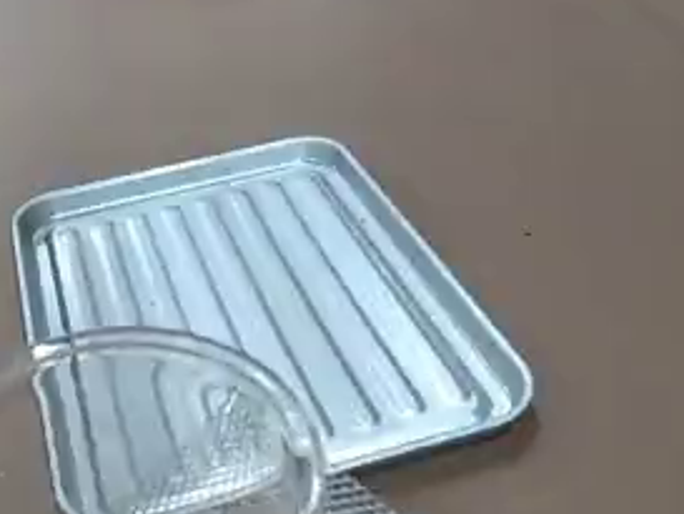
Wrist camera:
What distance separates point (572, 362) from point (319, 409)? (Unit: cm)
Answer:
11.5 cm
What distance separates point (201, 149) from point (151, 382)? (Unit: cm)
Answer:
43.8 cm
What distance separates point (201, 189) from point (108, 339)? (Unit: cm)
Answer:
37.8 cm
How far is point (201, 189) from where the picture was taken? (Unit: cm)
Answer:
55.3 cm
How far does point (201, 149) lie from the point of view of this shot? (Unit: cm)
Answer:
60.7 cm
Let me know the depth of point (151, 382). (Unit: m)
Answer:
0.182 m
